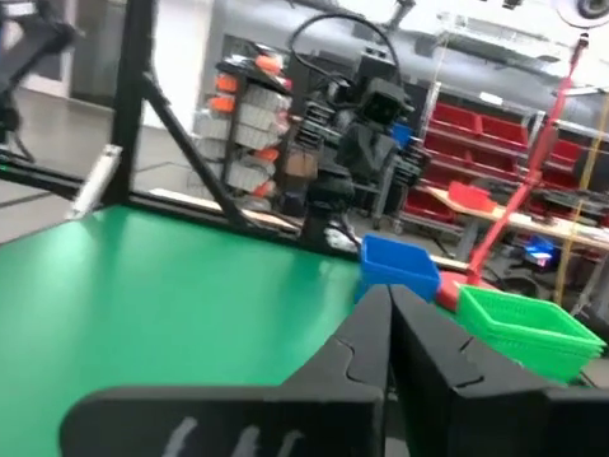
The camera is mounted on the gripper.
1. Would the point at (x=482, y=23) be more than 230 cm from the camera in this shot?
Yes.
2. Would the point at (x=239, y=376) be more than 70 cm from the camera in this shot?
No.
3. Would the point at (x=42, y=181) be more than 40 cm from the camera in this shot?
Yes.
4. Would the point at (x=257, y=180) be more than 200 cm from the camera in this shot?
Yes.
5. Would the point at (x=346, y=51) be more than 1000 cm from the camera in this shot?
No.
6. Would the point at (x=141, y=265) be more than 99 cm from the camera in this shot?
No.
